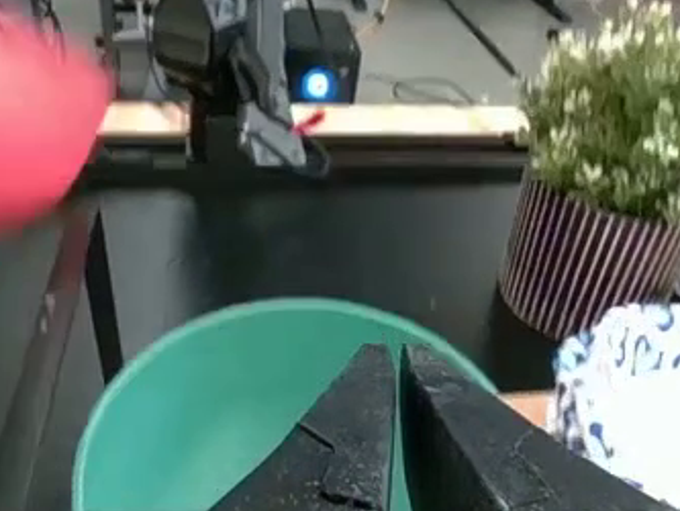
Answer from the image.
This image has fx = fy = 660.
lens-to-spot at pixel (340, 328) distance (centimeters) = 26.4
closer: the spot at pixel (470, 301) or the spot at pixel (299, 358) = spot at pixel (299, 358)
farther from viewpoint the spot at pixel (331, 334) vs the spot at pixel (476, 446) = spot at pixel (331, 334)
